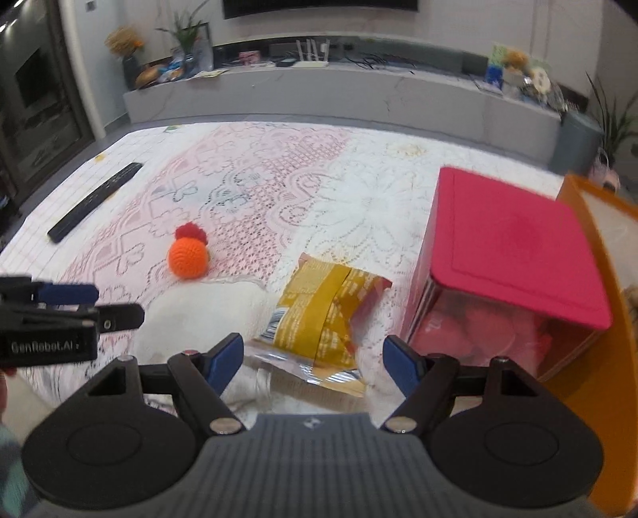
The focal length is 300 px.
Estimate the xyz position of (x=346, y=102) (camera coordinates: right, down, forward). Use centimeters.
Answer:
(17.0, -91.2, 145.7)

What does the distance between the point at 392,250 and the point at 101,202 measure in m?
0.466

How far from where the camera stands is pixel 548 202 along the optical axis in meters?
0.165

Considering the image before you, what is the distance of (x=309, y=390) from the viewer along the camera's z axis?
0.207 meters

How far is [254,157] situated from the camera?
441mm

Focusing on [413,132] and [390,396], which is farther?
[413,132]

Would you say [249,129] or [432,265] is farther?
[249,129]

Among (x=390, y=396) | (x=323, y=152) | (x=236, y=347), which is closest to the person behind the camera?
(x=236, y=347)

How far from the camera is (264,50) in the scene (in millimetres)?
1555

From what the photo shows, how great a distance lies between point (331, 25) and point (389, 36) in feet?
1.126

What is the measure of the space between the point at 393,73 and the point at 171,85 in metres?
1.474

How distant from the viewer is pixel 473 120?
4.199 ft

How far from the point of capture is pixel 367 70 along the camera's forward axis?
1.304 metres

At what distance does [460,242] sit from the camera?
14.1cm

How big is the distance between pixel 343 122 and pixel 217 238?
143.4cm

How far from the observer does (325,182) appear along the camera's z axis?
0.382 meters

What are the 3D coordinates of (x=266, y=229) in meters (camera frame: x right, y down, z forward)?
(-0.054, -0.044, 0.327)

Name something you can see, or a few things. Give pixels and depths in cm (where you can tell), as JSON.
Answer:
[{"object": "yellow snack packet", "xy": [323, 315], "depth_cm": 19.5}, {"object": "orange container", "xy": [613, 385]}, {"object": "red lid", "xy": [514, 239], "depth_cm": 14.1}]
